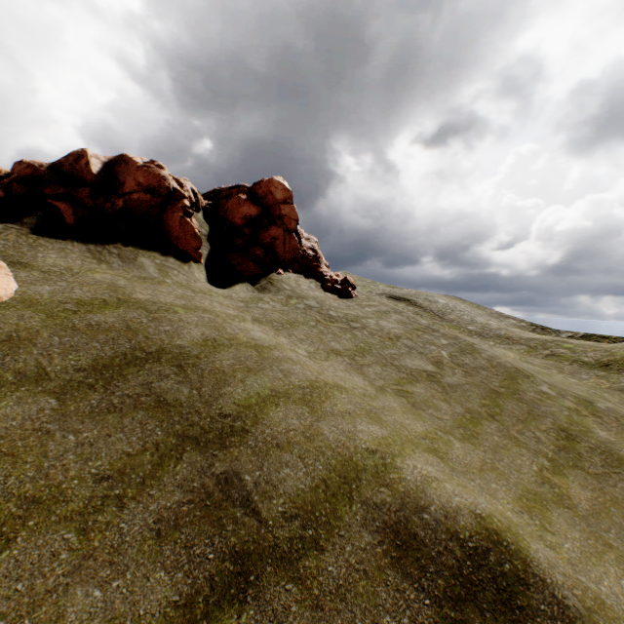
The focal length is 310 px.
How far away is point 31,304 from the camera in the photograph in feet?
33.8

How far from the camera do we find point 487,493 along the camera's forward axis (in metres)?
9.21

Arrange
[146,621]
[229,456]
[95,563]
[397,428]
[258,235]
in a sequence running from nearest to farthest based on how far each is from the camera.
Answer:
[146,621], [95,563], [229,456], [397,428], [258,235]

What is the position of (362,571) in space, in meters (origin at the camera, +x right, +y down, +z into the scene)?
(1.02, 5.28, 6.34)

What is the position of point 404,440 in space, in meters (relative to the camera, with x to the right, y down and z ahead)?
(3.02, 4.21, 10.23)

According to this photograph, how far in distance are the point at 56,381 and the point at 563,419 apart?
67.9 ft

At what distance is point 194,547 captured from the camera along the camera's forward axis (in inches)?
245

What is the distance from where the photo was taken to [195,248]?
65.5 feet

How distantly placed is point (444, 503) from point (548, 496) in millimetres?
5643

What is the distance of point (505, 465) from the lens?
37.6 feet

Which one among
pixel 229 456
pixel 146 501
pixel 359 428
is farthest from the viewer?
pixel 359 428

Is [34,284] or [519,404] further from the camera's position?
[519,404]

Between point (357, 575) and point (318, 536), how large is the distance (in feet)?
3.32

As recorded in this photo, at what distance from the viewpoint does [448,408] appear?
14.4 m

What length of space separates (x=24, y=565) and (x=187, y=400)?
4381 mm

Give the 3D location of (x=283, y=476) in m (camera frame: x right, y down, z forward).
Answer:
(-0.71, 4.05, 7.68)

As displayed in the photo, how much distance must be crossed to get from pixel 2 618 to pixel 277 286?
19859mm

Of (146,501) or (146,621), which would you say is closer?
(146,621)

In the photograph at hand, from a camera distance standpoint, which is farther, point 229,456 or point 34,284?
point 34,284

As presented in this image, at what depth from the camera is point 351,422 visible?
392 inches

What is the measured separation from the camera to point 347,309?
23.0 m

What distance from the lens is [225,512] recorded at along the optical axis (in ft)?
22.4

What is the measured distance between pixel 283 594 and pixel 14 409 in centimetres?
744
